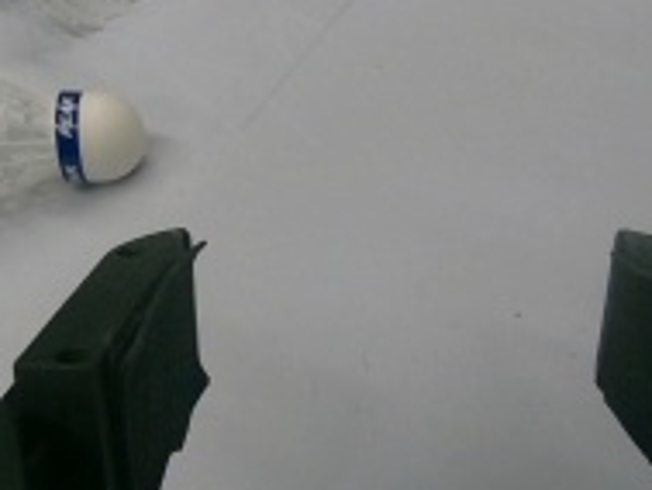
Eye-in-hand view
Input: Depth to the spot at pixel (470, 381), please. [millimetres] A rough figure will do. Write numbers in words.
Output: One hundred fifty-five millimetres.
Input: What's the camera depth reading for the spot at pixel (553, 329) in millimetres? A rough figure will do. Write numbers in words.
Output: One hundred sixty-one millimetres.
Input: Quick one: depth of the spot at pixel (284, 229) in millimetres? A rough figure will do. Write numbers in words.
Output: One hundred ninety-five millimetres.
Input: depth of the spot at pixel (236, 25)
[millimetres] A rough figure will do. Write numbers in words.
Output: Two hundred sixty-eight millimetres.
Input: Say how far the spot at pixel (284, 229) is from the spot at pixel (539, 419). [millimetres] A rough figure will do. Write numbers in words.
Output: Eighty-two millimetres.
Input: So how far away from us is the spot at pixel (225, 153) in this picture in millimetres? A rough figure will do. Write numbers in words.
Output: Two hundred twenty-one millimetres.
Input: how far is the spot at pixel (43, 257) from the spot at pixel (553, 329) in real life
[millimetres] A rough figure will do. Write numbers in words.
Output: One hundred thirty-four millimetres.
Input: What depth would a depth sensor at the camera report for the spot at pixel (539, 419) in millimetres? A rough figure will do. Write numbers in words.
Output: One hundred forty-seven millimetres.
